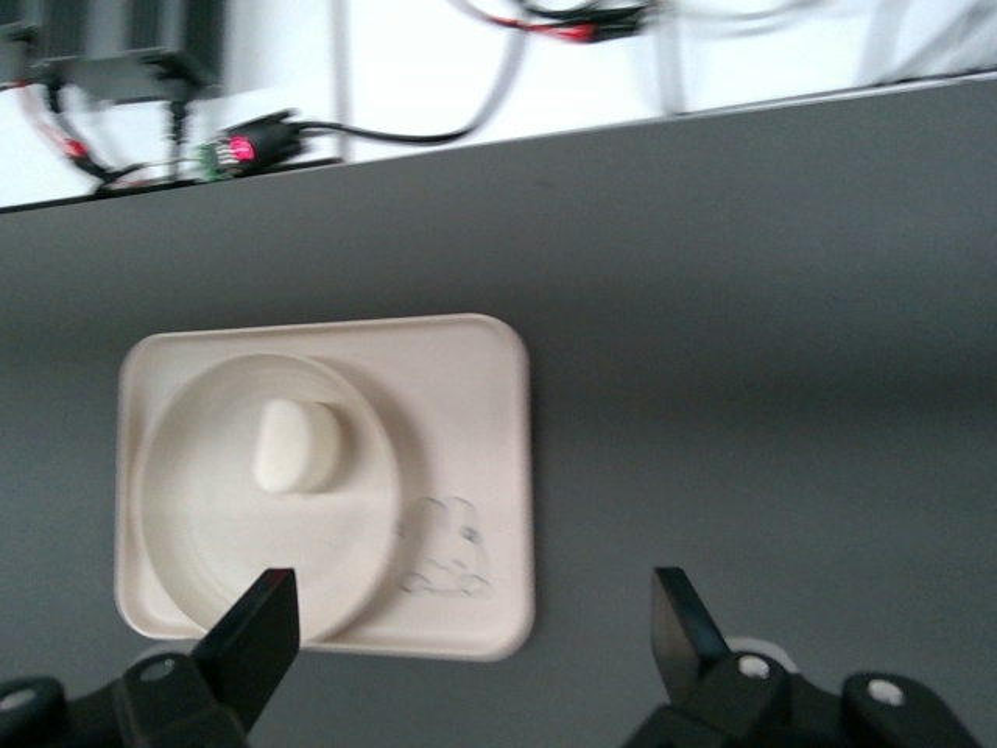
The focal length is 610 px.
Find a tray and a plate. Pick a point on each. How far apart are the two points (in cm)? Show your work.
Tray: pixel (491, 454), depth: about 40.1 cm
Plate: pixel (203, 530), depth: about 43.9 cm
Gap in the image plane: about 22.0 cm
Depth gap = 43.9 - 40.1 = 3.8 cm
Total distance = sqrt(gap in the image plane^2 + depth gap^2) = sqrt(22.0^2 + 3.8^2) = 22.3 cm
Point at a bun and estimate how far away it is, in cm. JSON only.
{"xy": [296, 444], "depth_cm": 42.7}
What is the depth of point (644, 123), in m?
0.403
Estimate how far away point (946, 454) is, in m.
0.350
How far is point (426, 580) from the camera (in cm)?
40.3
